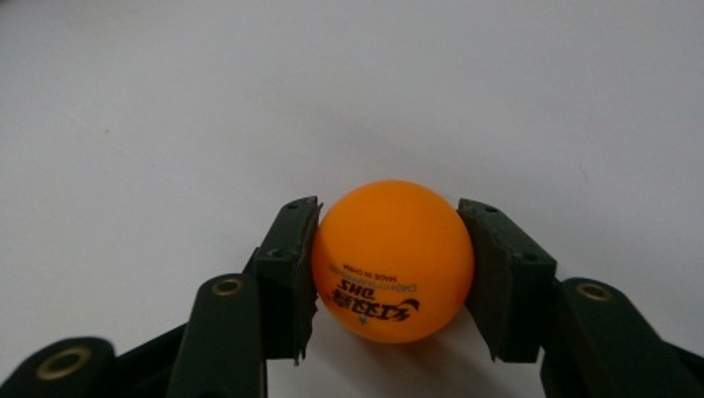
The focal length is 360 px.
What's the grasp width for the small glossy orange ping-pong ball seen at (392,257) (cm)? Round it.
Approximately 3 cm.
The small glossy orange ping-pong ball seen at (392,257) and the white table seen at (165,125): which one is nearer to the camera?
It looks like the small glossy orange ping-pong ball is nearer.
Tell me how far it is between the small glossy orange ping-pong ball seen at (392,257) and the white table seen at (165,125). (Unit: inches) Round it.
Around 5 in.
